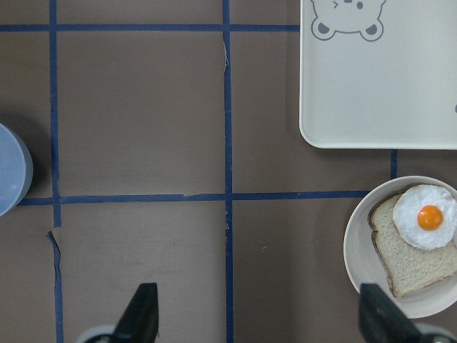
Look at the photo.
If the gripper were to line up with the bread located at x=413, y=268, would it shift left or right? right
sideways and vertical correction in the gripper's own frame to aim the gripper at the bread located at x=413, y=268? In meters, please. 0.242 right, 0.111 down
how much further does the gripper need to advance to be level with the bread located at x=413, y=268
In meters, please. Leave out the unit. 0.296
